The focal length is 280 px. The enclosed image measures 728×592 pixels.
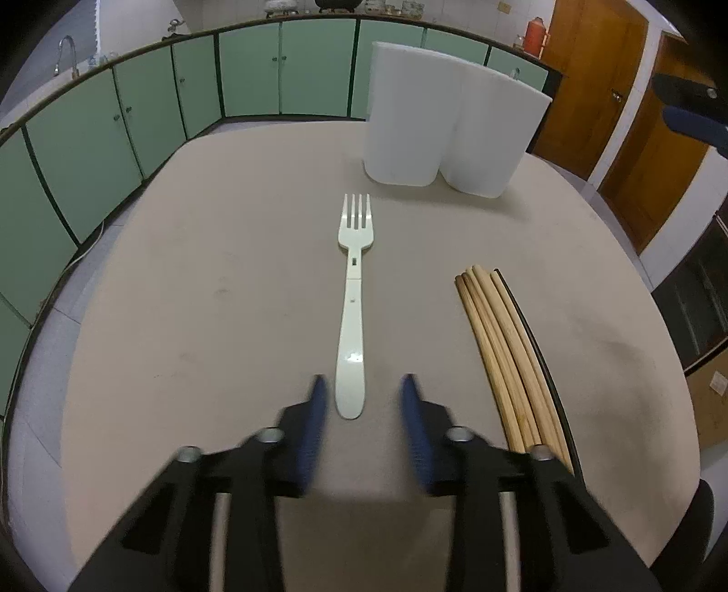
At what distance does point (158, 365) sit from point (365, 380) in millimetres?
119

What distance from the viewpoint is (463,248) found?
0.202 meters

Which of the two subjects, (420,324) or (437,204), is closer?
(420,324)

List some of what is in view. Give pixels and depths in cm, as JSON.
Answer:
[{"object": "white holder", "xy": [451, 123], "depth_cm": 17.4}]

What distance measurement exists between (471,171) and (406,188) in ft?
0.210

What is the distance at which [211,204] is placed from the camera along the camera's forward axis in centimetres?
20.3

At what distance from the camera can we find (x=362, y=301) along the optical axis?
0.165 m

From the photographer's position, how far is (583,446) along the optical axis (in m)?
0.123

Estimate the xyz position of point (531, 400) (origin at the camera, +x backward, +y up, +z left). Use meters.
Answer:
(-0.137, -0.053, -0.099)

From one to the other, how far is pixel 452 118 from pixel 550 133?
2.420 meters

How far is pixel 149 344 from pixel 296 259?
111mm

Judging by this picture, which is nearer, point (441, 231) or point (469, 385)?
point (469, 385)

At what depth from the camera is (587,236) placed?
0.836 ft

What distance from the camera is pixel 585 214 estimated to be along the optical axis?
0.948 ft

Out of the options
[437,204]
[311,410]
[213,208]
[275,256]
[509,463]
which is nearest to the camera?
[509,463]

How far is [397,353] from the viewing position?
149 mm

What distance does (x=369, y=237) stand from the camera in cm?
19.0

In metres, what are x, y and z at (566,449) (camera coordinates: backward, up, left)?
(-0.119, -0.084, -0.121)
